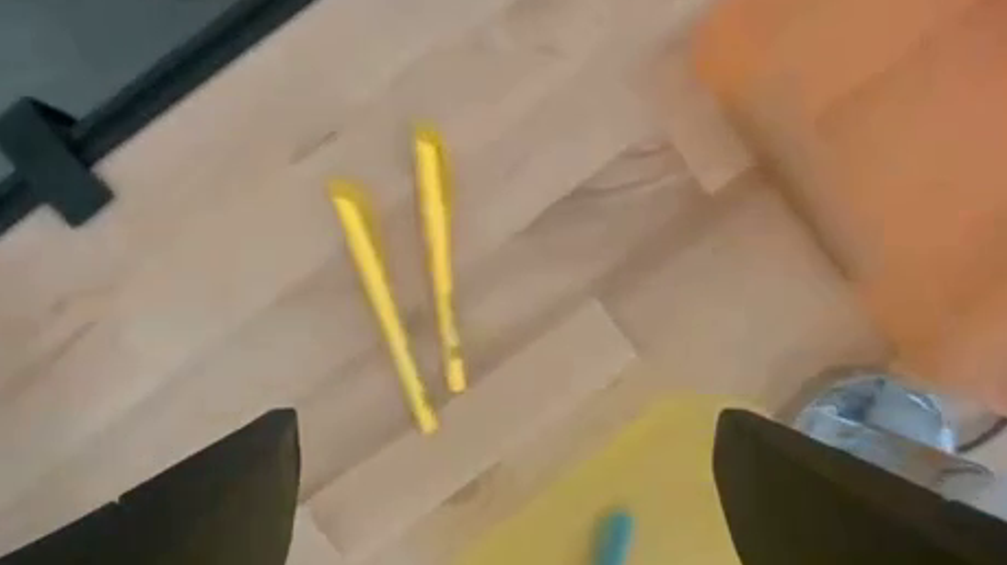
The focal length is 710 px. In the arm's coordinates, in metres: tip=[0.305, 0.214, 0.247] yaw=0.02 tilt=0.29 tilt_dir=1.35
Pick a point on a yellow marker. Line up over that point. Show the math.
Yellow marker: pixel (346, 193)
Where the gripper would land: (428, 319)
Error right in the picture ≈ -0.042 m
Error up in the picture ≈ 0.063 m
Picture right, in the arm's axes = (cos(yaw), sin(yaw)) = (cos(0.02), sin(0.02)) = (1.000, 0.020)
Picture up, in the arm's axes = (-sin(yaw), cos(yaw)) = (-0.020, 1.000)
Move = error right * picture right + error up * picture up = -0.042 * (1.000, 0.020) + 0.063 * (-0.020, 1.000) = (-0.043, 0.062) m
Target = tip + move = (0.305, 0.214) + (-0.043, 0.062) = (0.262, 0.276) m
Length of the move = sqrt((-0.043)^2 + 0.062^2) = 0.075 m
Lined up before the move (within 0.02 m)? 0.075 >= 0.02, so no
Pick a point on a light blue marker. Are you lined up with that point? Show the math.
Light blue marker: pixel (618, 524)
Where the gripper would land: (428, 319)
Error right in the picture ≈ 0.103 m
Error up in the picture ≈ -0.111 m
Picture right, in the arm's axes = (cos(yaw), sin(yaw)) = (cos(0.02), sin(0.02)) = (1.000, 0.020)
Picture up, in the arm's axes = (-sin(yaw), cos(yaw)) = (-0.020, 1.000)
Move = error right * picture right + error up * picture up = 0.103 * (1.000, 0.020) + (-0.111) * (-0.020, 1.000) = (0.105, -0.109) m
Target = tip + move = (0.305, 0.214) + (0.105, -0.109) = (0.410, 0.105) m
Length of the move = sqrt(0.105^2 + (-0.109)^2) = 0.151 m
Lined up (within 0.02 m)? 0.151 >= 0.02, so no
